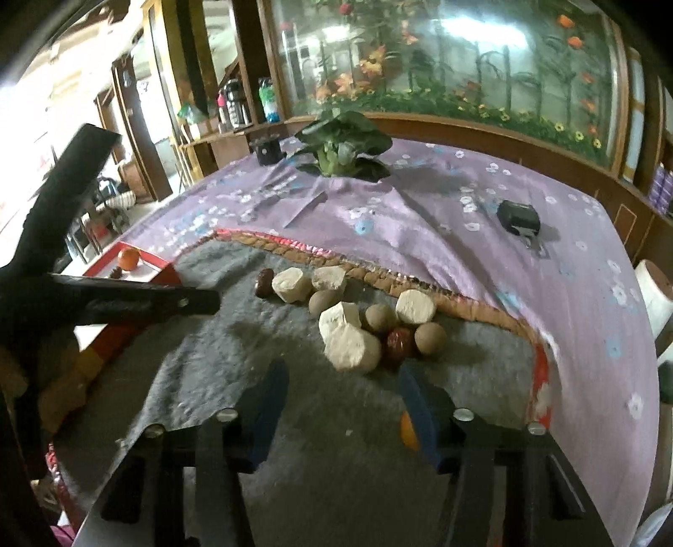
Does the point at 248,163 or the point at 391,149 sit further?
the point at 248,163

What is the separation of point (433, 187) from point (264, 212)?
9.72 inches

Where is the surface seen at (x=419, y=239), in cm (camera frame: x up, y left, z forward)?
(5.6, -7.6, 23.2)

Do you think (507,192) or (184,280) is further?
(507,192)

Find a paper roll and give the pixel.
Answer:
[653, 294]

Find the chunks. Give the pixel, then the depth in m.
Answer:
[351,347], 0.144 m

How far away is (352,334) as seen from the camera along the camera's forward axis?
5.77 inches

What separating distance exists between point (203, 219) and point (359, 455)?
0.40 m

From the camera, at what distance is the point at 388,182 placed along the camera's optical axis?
0.35 m

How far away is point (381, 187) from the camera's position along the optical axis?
325 mm

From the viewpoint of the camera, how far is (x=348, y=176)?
371 mm

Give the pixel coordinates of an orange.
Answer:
(409, 428)

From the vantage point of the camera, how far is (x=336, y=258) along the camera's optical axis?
230 millimetres

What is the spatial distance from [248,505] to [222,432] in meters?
0.09

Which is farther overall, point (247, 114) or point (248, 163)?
point (247, 114)

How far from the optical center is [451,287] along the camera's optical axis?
19.8cm

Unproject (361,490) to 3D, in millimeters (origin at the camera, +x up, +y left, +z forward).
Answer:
(-102, -12, 111)

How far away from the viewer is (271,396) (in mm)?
84

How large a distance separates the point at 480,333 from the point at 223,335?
19.4 centimetres

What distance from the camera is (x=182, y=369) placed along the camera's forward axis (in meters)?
0.17
